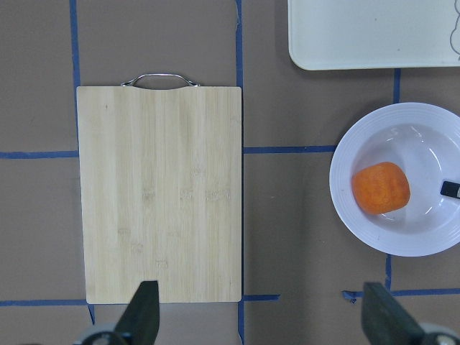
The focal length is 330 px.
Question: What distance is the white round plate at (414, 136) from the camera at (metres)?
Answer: About 0.498 metres.

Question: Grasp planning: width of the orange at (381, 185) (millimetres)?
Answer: Something like 84 millimetres.

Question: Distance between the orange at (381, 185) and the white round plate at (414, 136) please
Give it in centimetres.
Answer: Estimated: 8.8 centimetres.

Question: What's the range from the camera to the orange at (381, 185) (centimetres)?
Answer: Approximately 49.7 centimetres.

